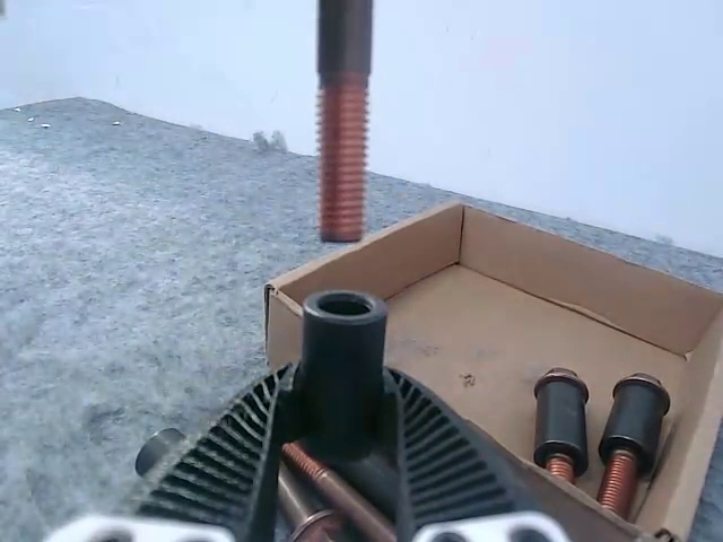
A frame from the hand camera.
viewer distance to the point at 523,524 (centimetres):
7.3
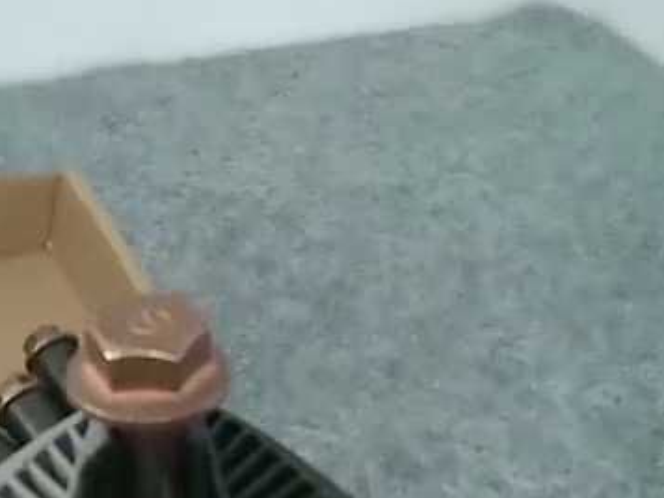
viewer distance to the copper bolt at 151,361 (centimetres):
10.6
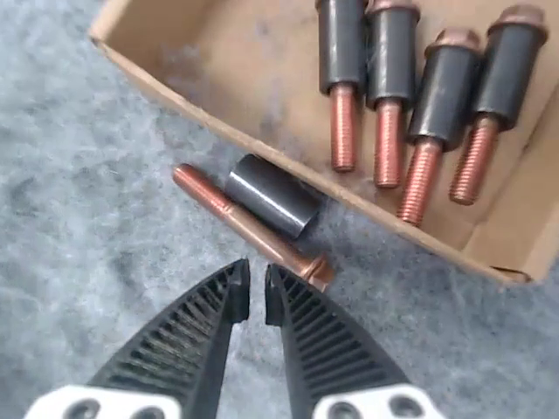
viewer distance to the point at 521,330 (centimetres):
14.3
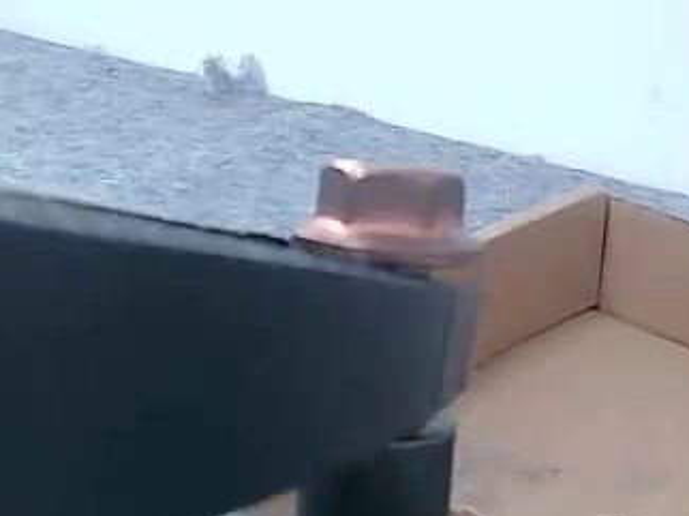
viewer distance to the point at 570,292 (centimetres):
29.9
